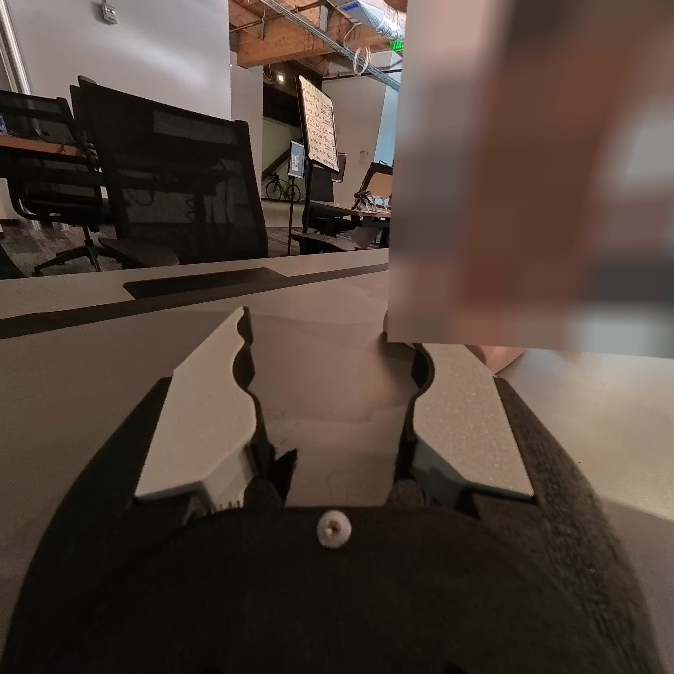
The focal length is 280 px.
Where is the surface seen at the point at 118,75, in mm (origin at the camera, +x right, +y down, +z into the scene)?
(-2408, -2885, 3121)

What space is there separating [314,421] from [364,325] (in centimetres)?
20.4

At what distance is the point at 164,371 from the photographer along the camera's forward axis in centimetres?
26.0

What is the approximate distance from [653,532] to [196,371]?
295mm

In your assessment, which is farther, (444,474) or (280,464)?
(280,464)

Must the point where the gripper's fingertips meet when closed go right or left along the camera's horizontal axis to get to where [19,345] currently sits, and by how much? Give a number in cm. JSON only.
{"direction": "left", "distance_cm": 29.5}

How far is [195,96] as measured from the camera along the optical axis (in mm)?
3705

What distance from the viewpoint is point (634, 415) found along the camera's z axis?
0.989 ft

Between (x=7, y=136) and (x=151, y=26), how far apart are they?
3690mm

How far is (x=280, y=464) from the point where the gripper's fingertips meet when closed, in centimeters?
11.6

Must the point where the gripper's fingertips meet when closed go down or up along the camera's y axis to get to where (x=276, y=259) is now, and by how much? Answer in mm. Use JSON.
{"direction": "up", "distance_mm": 167}

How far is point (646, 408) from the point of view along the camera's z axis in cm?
31.7

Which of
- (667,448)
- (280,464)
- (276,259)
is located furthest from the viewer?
(276,259)

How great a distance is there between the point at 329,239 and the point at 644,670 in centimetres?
94.8

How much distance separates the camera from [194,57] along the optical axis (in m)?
3.546

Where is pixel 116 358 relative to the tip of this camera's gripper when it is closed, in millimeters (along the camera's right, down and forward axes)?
(-208, 35, 115)

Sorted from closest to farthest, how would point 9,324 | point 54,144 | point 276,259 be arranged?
point 9,324 → point 276,259 → point 54,144

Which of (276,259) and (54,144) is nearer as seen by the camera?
(276,259)

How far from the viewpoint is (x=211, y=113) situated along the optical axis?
12.851 feet

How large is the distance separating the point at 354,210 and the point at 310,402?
2540 millimetres

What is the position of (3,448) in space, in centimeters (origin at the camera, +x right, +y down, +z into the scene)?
(-20.7, 6.9, 17.6)

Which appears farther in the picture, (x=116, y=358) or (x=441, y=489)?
(x=116, y=358)

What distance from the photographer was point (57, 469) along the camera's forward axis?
0.169 meters

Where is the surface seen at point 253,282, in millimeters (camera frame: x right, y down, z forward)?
(-148, -98, 505)

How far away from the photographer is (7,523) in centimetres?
14.2

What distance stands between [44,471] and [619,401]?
20.43 inches

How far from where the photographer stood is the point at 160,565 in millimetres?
46
